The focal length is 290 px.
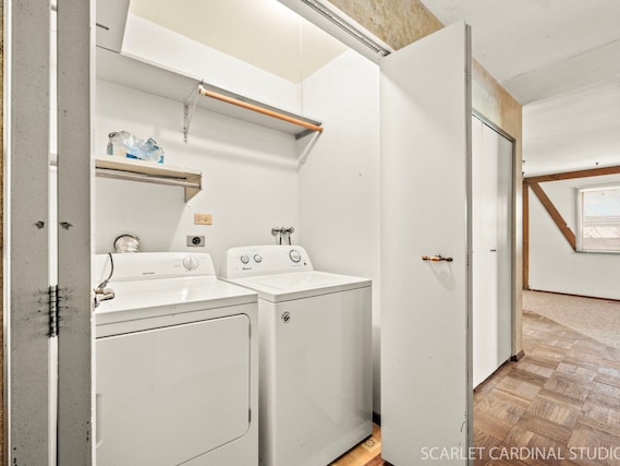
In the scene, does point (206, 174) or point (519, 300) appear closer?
point (206, 174)

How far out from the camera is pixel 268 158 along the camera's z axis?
2.39 metres

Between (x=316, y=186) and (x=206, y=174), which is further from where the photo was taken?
(x=316, y=186)

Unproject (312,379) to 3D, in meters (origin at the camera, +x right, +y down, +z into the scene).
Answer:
(0.01, 0.75, 1.50)

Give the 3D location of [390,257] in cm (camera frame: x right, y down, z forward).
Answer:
(43, 13, 158)

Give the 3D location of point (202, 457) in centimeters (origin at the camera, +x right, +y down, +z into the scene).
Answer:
(-45, 94, 120)

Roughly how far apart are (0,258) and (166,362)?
0.79 m

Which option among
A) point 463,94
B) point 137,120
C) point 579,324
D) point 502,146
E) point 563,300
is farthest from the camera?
point 563,300

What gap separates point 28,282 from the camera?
49 cm

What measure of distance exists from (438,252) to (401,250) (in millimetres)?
188

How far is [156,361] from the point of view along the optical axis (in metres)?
1.08

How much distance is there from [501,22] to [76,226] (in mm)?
2393

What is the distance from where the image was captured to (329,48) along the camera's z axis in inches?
85.5

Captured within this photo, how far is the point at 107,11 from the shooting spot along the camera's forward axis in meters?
1.14

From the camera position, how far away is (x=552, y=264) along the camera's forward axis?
6181 mm

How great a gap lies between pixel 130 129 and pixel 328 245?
5.09ft

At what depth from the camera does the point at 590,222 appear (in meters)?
5.89

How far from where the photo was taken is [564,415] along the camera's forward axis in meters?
2.03

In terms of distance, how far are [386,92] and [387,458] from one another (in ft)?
6.44

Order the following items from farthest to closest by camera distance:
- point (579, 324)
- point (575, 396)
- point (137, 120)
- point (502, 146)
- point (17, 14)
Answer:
1. point (579, 324)
2. point (502, 146)
3. point (575, 396)
4. point (137, 120)
5. point (17, 14)

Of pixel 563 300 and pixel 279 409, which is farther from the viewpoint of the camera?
pixel 563 300

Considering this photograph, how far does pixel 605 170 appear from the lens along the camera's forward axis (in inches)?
216

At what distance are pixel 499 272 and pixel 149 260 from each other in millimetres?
2807
